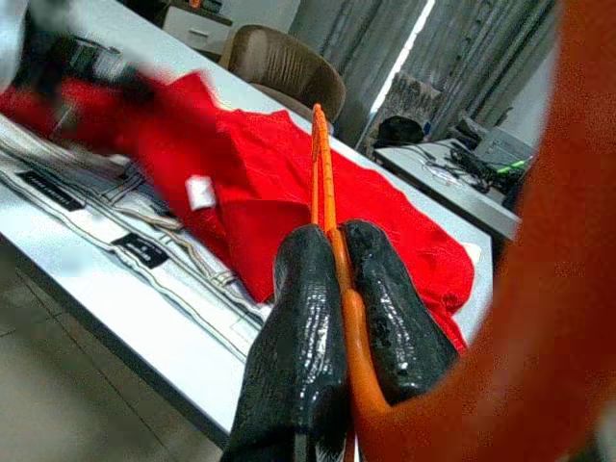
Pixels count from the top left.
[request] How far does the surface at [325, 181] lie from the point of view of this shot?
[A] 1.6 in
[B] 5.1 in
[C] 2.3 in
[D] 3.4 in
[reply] [B] 5.1 in
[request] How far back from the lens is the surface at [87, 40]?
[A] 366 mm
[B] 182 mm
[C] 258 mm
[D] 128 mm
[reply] [C] 258 mm
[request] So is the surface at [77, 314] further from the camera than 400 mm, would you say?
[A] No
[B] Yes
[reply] [A] No
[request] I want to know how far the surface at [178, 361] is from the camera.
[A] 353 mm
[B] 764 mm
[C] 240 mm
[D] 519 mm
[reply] [C] 240 mm
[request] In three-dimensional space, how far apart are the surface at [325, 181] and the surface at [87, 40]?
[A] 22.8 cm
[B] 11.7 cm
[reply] [A] 22.8 cm
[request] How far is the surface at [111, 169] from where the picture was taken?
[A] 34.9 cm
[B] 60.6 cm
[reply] [A] 34.9 cm
